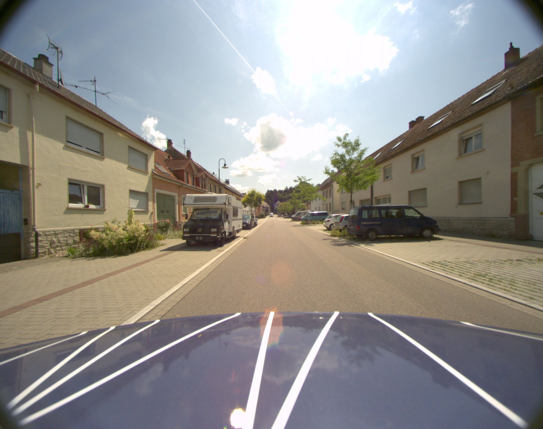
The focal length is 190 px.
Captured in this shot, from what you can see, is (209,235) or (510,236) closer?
(209,235)

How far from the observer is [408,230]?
10.3m

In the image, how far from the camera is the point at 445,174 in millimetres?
13271

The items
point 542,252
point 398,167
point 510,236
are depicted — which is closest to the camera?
point 542,252

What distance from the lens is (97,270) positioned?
601 centimetres

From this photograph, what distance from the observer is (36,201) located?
757cm

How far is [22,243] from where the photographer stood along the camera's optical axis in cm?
725

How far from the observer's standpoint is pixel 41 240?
766 centimetres

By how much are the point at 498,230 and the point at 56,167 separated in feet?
71.0

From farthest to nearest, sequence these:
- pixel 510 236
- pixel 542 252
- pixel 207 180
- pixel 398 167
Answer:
pixel 207 180 > pixel 398 167 > pixel 510 236 > pixel 542 252

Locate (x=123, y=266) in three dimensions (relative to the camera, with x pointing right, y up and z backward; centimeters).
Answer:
(-510, -169, -650)

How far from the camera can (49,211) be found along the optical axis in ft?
26.2

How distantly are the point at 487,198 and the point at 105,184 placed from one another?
841 inches

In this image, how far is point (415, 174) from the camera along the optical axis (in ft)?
52.8

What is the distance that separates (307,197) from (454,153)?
61.4 feet

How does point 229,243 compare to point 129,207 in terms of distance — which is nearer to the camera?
point 229,243

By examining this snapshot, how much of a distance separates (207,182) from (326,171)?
56.6 feet

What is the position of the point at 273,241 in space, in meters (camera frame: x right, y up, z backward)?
(0.03, -1.51, -11.43)

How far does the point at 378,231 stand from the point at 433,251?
293cm

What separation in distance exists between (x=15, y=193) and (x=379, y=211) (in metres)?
16.1

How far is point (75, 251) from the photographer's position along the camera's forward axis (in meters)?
7.50

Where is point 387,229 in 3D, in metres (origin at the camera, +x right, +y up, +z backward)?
(6.28, -0.71, -10.42)

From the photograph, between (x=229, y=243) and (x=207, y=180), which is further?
(x=207, y=180)
